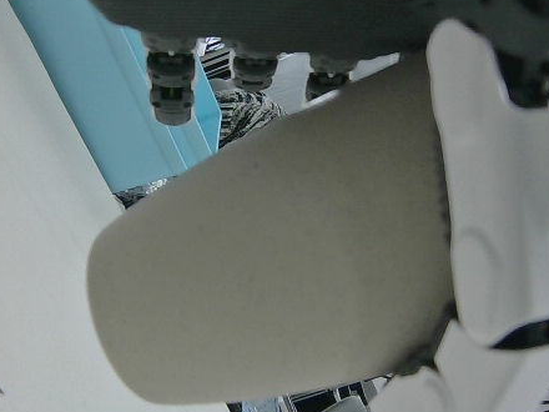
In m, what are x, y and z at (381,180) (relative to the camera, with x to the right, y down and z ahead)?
(0.019, -0.004, 0.101)

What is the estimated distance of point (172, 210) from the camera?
11.9 centimetres

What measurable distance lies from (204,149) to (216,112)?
0.432ft

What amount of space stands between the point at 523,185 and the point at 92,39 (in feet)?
1.838

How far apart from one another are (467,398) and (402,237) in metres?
0.027

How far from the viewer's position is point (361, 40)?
9.5cm

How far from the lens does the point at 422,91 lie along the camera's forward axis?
0.103 m

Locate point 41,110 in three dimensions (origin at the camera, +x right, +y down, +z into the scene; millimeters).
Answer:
(-216, -89, 532)

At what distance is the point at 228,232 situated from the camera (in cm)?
11.1

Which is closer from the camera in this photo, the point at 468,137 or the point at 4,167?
the point at 468,137

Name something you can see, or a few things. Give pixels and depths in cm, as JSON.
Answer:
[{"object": "cup", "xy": [278, 271], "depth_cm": 10.6}]

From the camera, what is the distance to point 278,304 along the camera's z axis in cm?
10.7

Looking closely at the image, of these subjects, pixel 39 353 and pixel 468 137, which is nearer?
pixel 468 137

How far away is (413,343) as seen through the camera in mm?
104

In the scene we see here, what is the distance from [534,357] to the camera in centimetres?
8.2

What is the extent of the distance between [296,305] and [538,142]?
5.1cm

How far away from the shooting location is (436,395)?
0.095 metres
